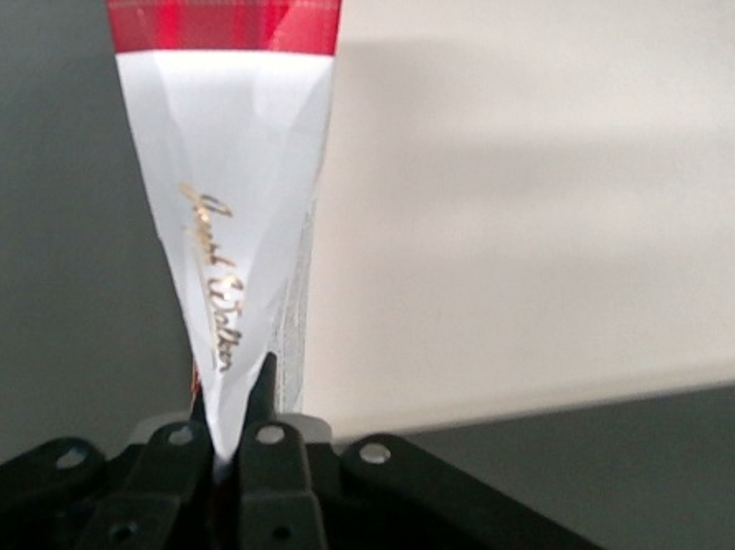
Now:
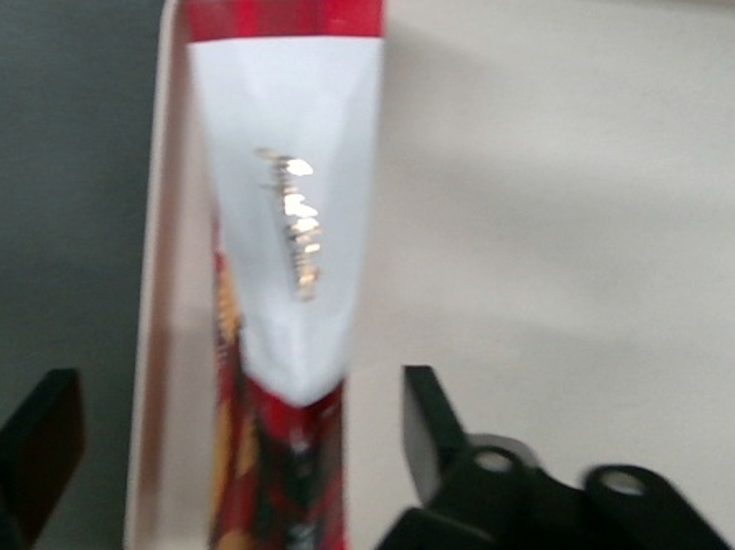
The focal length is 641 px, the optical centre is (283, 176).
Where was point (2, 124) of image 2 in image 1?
[47, 124]
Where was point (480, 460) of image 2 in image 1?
on the gripper
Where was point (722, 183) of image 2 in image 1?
[562, 48]
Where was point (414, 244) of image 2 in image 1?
[355, 142]
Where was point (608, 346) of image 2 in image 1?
[513, 184]
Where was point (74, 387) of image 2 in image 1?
on the gripper
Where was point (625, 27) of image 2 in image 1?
out of view
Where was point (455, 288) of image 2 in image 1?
[392, 167]
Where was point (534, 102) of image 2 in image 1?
[414, 22]
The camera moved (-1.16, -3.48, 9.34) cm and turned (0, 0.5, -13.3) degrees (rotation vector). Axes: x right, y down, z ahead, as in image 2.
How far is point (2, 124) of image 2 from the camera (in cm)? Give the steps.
Match in image 1: (47, 124)
Lens distortion: small
Corrected for the turn = (47, 124) rotated by (0, -0.5, 13.3) degrees = (59, 70)
Parallax in x = 59 - 2 = 57 px
Pixels from centre = 59 - 283 = -224 px
Depth = (focal length * move right - pixels from centre * move ahead) / parallax = (641 * (-1.16) - (-224) * 9.34) / 57 = (-743.56 - (-2092.16)) / 57 = 1348.6 / 57 = 23.7 cm
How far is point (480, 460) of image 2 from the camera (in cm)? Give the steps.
Match in image 1: it moves with the camera, so can't triangulate
Depth: about 10.8 cm
